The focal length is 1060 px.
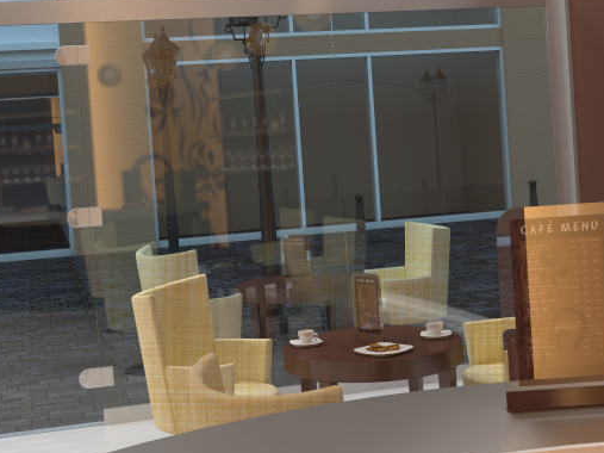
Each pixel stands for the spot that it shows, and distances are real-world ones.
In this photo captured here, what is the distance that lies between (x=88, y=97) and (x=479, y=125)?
261 centimetres

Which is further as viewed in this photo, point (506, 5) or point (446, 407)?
point (506, 5)

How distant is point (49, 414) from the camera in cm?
656

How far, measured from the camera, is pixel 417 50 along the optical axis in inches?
276

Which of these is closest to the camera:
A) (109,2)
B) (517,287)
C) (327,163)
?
(517,287)

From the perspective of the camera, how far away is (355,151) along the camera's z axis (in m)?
6.94

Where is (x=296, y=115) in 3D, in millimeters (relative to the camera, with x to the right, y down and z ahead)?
(-39, -724, 6829)

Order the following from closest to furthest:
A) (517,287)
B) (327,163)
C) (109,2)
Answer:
(517,287)
(109,2)
(327,163)

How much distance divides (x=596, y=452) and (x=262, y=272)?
497 centimetres

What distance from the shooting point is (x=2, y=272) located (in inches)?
253

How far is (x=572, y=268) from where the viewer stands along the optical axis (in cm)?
216

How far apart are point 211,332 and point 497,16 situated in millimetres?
3112

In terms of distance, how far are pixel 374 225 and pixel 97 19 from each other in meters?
2.23

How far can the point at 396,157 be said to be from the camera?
702 cm

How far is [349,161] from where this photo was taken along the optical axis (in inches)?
273

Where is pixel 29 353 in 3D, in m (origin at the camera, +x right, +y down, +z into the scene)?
(-1.67, 0.77, 6.50)

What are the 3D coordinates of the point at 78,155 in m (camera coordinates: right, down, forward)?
(-1.38, -0.44, 6.50)

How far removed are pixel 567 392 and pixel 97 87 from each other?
4.84m

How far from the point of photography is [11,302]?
6457 mm

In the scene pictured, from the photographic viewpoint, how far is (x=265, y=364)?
545 centimetres

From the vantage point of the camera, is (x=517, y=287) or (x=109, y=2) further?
(x=109, y=2)

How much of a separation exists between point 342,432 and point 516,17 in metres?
5.56
